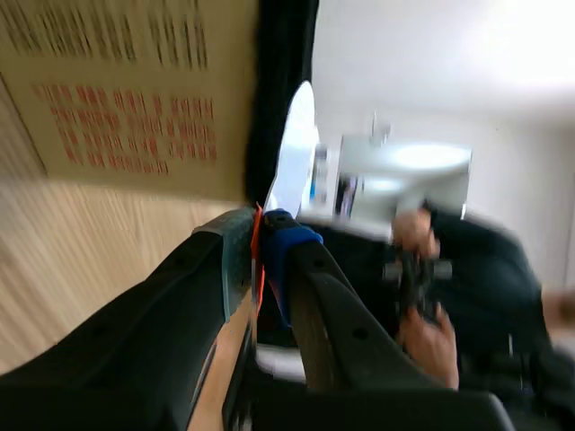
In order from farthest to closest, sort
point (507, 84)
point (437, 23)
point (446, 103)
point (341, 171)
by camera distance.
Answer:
point (341, 171) > point (446, 103) > point (507, 84) > point (437, 23)

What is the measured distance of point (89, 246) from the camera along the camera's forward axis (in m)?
0.213

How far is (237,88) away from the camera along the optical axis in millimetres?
116

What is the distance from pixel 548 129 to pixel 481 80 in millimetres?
827

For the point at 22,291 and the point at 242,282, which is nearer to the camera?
the point at 242,282

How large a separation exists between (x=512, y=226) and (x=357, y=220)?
3.648 feet

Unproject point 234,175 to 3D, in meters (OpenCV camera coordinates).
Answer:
(-0.023, -0.015, 0.137)

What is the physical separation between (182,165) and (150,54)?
0.042m

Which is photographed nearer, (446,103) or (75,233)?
(75,233)

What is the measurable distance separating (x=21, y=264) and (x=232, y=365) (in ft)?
1.796

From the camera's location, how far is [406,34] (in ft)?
5.231

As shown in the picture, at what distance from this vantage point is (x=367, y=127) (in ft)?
8.290

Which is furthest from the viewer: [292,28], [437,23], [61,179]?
[437,23]

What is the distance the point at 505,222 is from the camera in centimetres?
237.9

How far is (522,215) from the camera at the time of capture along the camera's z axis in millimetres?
2357

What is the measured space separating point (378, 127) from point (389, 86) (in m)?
0.406

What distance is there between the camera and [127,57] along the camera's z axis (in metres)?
0.112

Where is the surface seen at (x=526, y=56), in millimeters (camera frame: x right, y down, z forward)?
(1062, -718, 1582)

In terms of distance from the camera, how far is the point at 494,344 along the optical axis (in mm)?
768

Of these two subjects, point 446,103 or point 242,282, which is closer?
point 242,282

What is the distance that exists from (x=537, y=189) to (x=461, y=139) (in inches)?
23.70

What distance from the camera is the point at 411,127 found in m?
2.468

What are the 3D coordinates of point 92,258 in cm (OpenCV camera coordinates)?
(-12.5, 2.8, 21.7)
